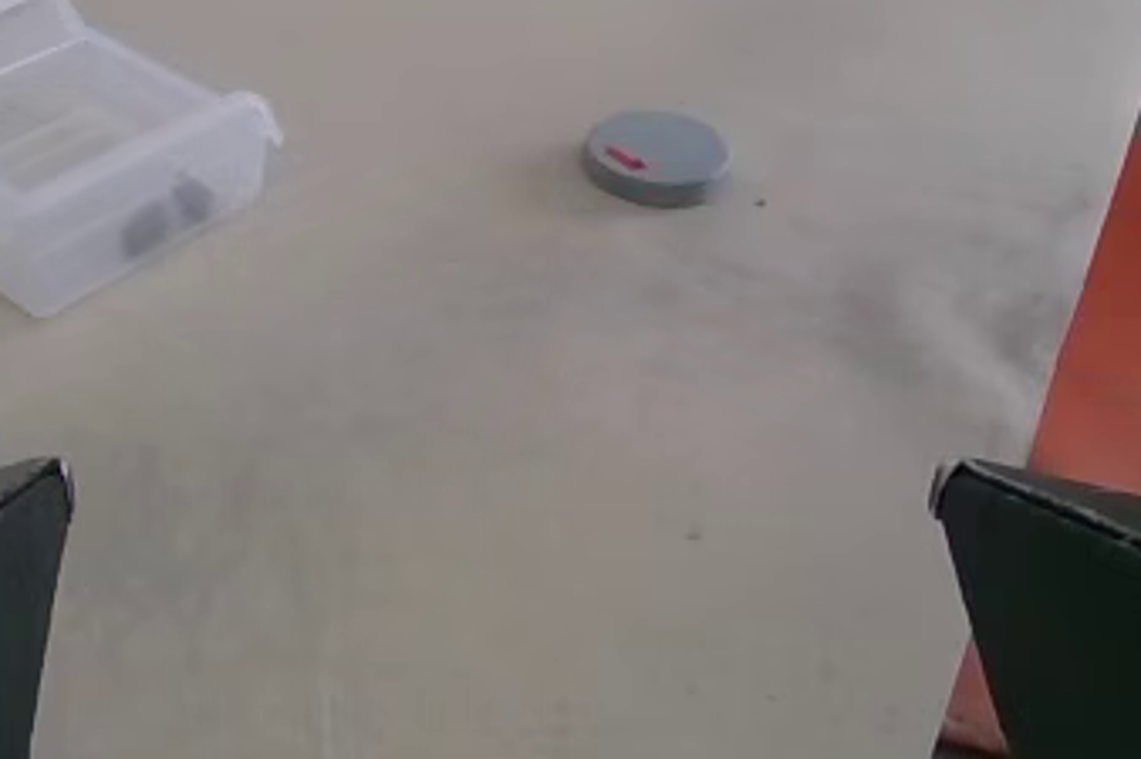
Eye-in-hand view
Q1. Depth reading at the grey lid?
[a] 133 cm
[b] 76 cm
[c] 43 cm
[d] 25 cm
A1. [c]

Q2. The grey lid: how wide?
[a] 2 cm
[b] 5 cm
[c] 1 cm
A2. [b]

